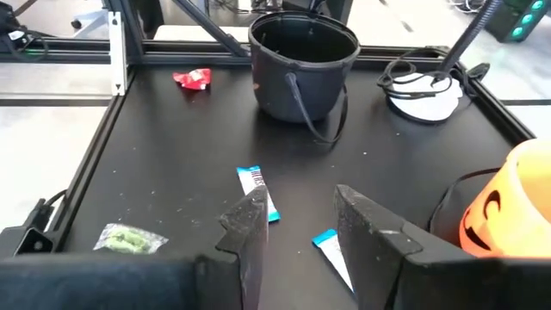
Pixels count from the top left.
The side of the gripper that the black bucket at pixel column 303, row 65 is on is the right.
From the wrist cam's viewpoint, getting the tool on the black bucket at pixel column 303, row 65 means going up.
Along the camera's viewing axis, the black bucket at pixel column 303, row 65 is 37.4 centimetres out.
